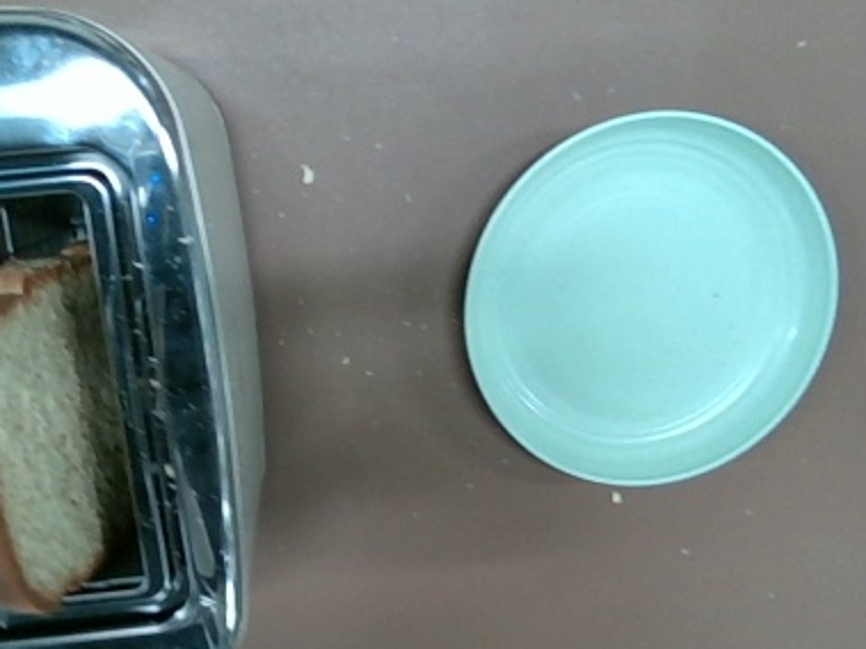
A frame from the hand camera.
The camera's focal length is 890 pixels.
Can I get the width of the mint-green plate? Probably around 19.9 centimetres.
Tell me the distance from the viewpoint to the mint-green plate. It's roughly 48.0 centimetres from the lens.
